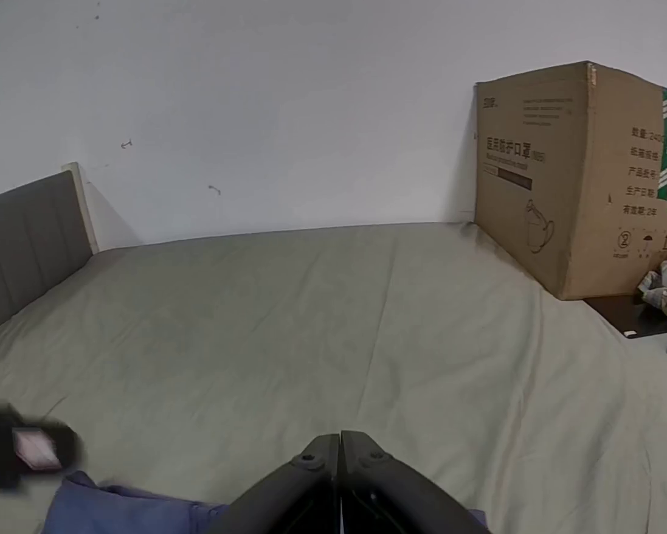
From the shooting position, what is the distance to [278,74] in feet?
3.308

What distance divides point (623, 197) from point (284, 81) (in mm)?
1002

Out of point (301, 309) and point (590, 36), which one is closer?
point (301, 309)

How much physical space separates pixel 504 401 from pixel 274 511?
435mm

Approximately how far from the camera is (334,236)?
1076 mm

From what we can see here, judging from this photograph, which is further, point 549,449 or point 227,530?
point 549,449

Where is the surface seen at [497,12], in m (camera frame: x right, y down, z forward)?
(0.537, -0.866, 0.873)

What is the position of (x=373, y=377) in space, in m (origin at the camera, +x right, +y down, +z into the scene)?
(0.056, 0.158, 0.473)

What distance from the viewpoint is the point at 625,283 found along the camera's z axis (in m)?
0.606

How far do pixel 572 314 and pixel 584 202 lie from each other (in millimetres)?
223

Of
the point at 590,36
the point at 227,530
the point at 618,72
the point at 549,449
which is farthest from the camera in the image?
the point at 590,36

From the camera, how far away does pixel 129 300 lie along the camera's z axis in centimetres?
76.6

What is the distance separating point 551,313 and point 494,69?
856 millimetres

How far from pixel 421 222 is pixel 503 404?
0.874m

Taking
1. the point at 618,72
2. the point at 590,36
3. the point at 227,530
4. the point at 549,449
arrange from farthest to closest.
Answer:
1. the point at 590,36
2. the point at 618,72
3. the point at 549,449
4. the point at 227,530

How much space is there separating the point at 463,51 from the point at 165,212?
1192mm

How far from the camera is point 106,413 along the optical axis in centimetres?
41.6

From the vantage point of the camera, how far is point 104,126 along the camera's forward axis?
106.5 centimetres

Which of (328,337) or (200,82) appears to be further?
(200,82)

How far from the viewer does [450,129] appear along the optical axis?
3.490 ft

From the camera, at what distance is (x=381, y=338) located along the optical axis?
1.843ft

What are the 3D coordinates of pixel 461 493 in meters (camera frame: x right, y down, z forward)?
(0.132, 0.233, 0.290)

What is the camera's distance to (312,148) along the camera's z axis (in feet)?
3.624
